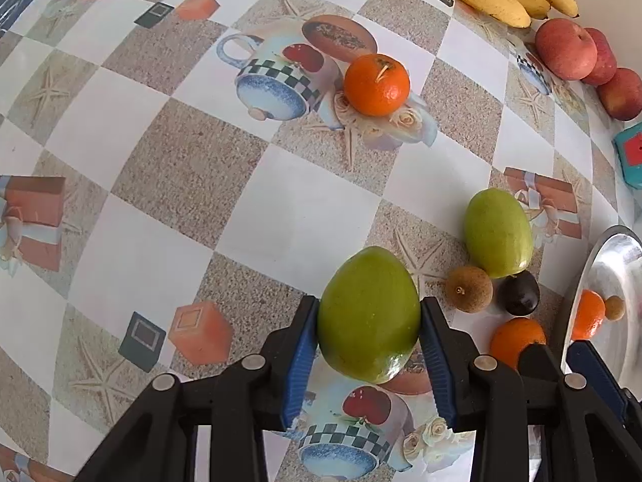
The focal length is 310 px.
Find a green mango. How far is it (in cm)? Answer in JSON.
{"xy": [369, 312], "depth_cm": 10.1}
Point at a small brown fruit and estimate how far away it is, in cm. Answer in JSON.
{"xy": [470, 289], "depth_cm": 15.0}
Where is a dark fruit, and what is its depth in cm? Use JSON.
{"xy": [517, 291], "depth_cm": 16.5}
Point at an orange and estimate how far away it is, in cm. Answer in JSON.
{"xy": [375, 82], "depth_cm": 14.7}
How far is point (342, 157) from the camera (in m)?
0.16
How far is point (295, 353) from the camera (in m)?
0.08
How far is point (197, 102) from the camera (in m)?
0.14
